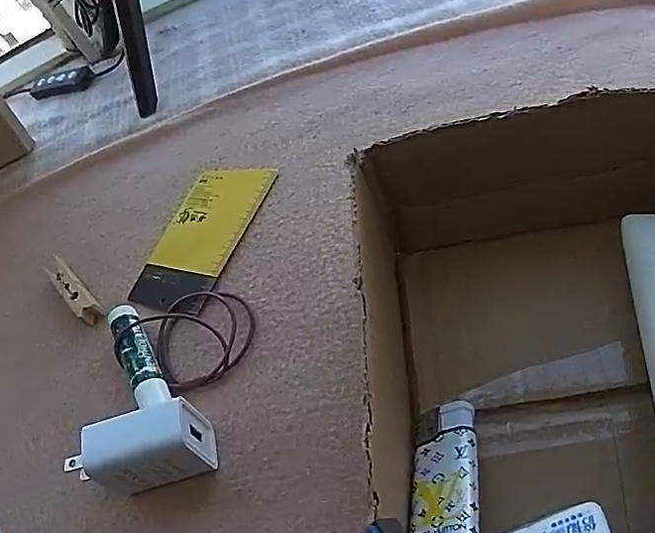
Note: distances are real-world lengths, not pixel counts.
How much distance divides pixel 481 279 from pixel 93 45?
0.42 metres

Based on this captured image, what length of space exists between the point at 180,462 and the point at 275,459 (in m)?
0.04

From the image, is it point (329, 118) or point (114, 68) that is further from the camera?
point (114, 68)

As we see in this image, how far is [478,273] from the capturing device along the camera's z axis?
0.850 feet

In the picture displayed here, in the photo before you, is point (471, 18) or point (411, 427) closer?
point (411, 427)

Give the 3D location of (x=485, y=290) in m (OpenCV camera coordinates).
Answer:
(0.067, 0.008, 0.254)

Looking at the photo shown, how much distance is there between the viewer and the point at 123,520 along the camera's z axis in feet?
0.78

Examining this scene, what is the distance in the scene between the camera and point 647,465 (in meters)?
0.19

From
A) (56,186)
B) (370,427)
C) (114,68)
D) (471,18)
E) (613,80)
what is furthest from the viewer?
(114,68)

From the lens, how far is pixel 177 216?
13.41 inches

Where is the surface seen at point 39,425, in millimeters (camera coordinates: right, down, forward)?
(-148, 81, 283)

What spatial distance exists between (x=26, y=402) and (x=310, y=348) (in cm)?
16.0

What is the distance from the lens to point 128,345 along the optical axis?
10.91 inches

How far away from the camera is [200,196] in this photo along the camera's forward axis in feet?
1.13

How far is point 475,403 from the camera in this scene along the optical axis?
0.735ft

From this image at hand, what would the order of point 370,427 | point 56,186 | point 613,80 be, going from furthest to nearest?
point 56,186 > point 613,80 > point 370,427

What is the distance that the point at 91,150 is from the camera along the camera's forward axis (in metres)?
0.42

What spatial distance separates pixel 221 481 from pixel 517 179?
0.18 meters

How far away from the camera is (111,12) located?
18.33 inches

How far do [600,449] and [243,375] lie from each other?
156 millimetres

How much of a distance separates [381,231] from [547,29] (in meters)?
0.21

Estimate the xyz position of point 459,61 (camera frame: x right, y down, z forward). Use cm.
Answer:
(8.4, -12.4, 35.3)

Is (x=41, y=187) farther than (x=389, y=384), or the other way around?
(x=41, y=187)
